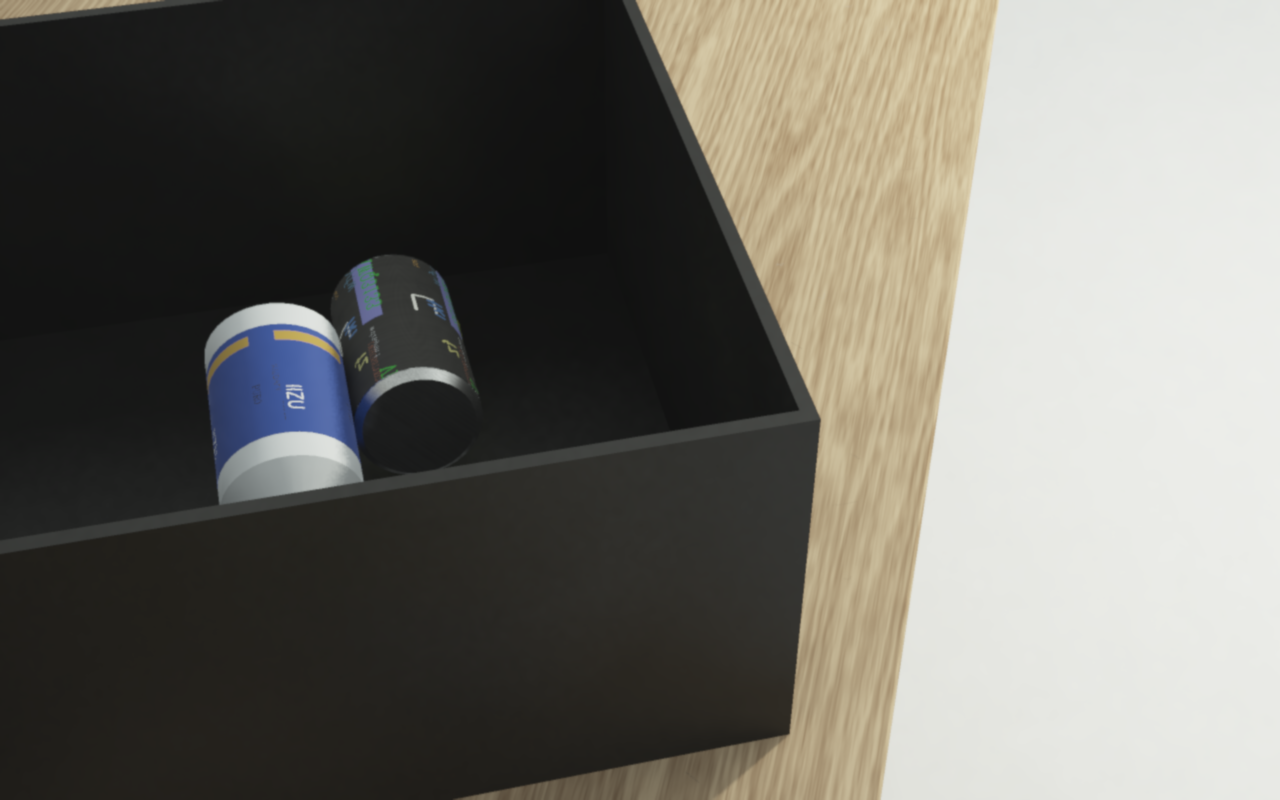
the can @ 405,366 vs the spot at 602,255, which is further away spot at 602,255
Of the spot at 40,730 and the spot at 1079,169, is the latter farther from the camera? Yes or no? Yes
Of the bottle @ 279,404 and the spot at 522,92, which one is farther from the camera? spot at 522,92
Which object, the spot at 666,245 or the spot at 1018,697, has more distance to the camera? spot at 1018,697
